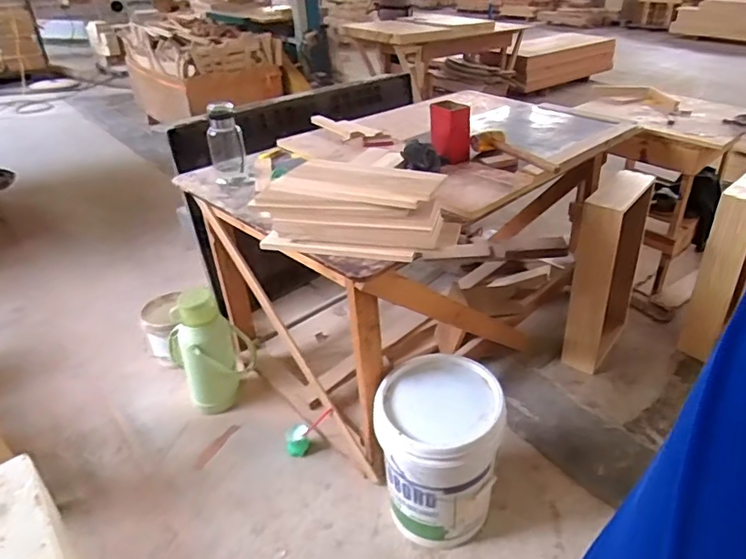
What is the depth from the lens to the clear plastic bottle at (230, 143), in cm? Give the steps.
Edges: (218, 102), (234, 186)
True size across the line of sight: about 23.3 cm
Size in pixels = sqrt((234 - 218)^2 + (186 - 102)^2) = 86 px
Focal length: about 520 px
Depth = focal length * true size / size in pixels = 520 * 23.3 / 86 = 140.9 cm
